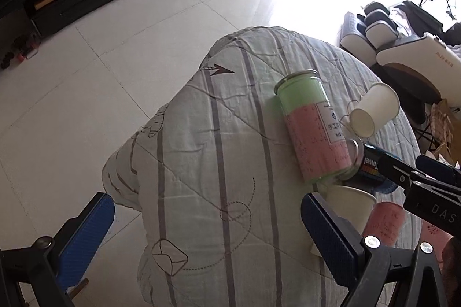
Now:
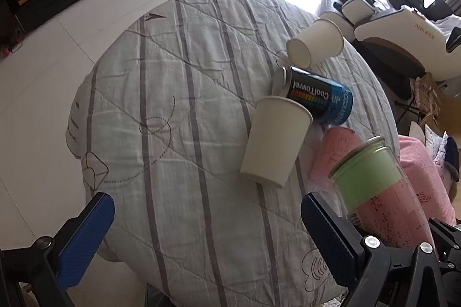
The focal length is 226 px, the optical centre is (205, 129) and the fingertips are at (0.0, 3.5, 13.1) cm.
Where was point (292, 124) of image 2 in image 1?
[363, 211]
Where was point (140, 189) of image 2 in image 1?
[222, 275]
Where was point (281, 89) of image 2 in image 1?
[352, 166]
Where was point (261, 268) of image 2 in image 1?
out of view
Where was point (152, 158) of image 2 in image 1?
[234, 245]
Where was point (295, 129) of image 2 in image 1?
[364, 215]
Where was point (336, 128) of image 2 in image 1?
[389, 203]
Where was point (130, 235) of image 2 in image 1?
out of view
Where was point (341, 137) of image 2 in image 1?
[393, 213]
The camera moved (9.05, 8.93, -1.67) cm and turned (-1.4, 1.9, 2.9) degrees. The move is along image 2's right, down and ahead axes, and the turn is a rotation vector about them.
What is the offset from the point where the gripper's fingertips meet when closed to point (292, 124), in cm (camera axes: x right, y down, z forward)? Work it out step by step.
In image 1: (363, 211)
Lens distortion: too large to triangulate
Depth ≈ 22.8 cm
Right of the camera ≈ 9.2 cm
Down from the camera ≈ -0.5 cm
From the fingertips = (right, down, depth) - fingertips = (9.2, -0.5, 22.8) - (0.0, 3.5, 13.1) = (9.2, -4.0, 9.7) cm
Would the fingertips close on that exact spot? no
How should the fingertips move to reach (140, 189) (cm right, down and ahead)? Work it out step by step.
In image 1: (222, 275)
Lens distortion: too large to triangulate
Depth ≈ 23.5 cm
Right of the camera ≈ -7.1 cm
Down from the camera ≈ 6.7 cm
From the fingertips = (right, down, depth) - fingertips = (-7.1, 6.7, 23.5) - (0.0, 3.5, 13.1) = (-7.1, 3.2, 10.4) cm
Would the fingertips close on that exact spot? no
